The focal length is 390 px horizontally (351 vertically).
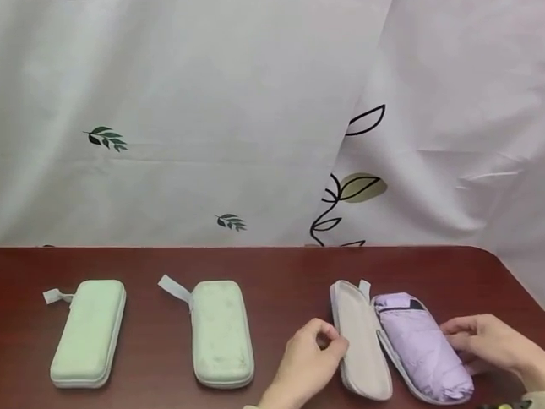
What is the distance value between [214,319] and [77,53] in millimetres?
440

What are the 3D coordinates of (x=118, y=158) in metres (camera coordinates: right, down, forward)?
(-0.236, -0.078, 0.567)

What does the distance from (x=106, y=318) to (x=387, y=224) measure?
1.697ft

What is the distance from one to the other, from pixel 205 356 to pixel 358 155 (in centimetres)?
40.8

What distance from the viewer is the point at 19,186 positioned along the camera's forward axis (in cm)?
56.4

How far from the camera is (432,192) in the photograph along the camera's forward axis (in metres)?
0.73

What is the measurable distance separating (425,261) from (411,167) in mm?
227

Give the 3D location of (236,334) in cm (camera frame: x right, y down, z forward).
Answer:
(-5.3, 20.1, 55.6)

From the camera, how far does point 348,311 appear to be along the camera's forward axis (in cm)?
63.4

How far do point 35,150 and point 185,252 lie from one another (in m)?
0.35

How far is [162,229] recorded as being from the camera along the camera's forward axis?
2.278 ft

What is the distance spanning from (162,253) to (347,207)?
1.172 feet

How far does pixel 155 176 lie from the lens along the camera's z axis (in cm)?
60.6

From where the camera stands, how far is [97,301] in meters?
0.55

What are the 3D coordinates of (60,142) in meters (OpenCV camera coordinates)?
(-0.309, -0.101, 0.523)

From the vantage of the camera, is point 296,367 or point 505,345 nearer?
point 296,367

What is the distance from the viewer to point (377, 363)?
58.8 cm

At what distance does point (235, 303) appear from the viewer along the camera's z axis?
0.60 m

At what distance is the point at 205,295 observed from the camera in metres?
0.60
